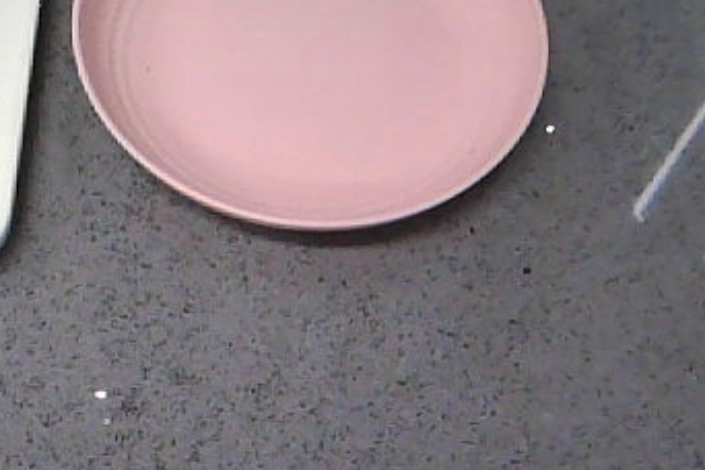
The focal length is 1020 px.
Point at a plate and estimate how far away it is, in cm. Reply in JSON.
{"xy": [322, 58], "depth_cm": 44.7}
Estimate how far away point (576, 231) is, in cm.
42.3
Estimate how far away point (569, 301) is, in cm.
41.0
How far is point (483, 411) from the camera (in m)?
0.390
